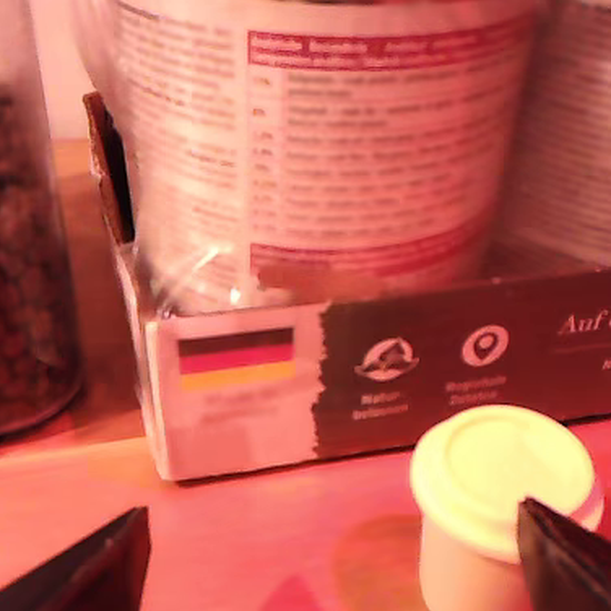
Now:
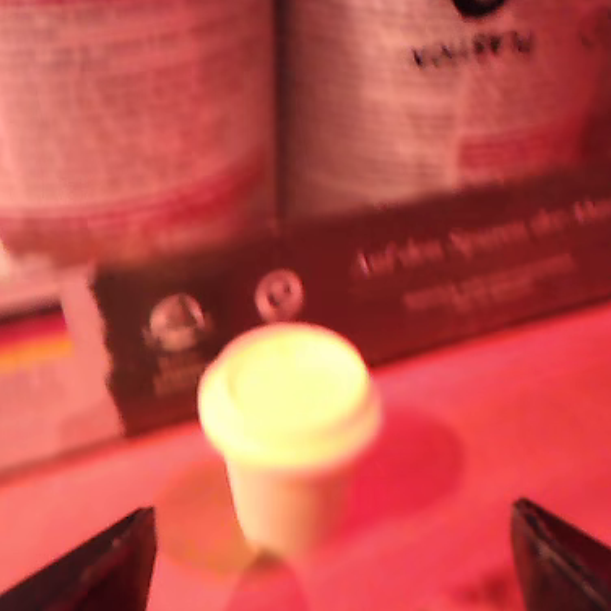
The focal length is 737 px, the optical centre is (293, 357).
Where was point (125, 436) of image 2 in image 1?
[318, 461]
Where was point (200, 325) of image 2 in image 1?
[408, 369]
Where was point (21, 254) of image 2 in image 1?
[267, 287]
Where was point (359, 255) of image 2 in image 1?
[570, 318]
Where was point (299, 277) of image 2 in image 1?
[508, 331]
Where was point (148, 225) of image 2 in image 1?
[383, 271]
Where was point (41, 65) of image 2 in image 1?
[328, 123]
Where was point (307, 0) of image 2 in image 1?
[558, 69]
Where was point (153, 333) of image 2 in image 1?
[364, 371]
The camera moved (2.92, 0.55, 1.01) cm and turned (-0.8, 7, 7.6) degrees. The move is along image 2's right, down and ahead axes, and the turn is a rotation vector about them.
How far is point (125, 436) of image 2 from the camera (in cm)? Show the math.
Match in image 1: (318, 461)
Lens distortion: small
Corrected for the turn = (318, 461) rotated by (0.8, -7, -7.6) degrees = (241, 453)
Parallax in x = 241 - 125 = 116 px
Pixels from centre = 241 - 293 = -52 px
Depth = (focal length * move right - pixels from centre * move ahead) / parallax = (737 * 2.92 - (-52) * 1.01) / 116 = (2152.04 - (-52.52)) / 116 = 2204.56 / 116 = 19.0 cm
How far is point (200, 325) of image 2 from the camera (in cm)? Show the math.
Match in image 1: (408, 369)
Lens distortion: small
Corrected for the turn = (408, 369) rotated by (0.8, -7, -7.6) degrees = (317, 349)
Parallax in x = 317 - 200 = 117 px
Pixels from centre = 317 - 293 = 24 px
Depth = (focal length * move right - pixels from centre * move ahead) / parallax = (737 * 2.92 - 24 * 1.01) / 117 = (2152.04 - 24.24) / 117 = 2127.8 / 117 = 18.2 cm
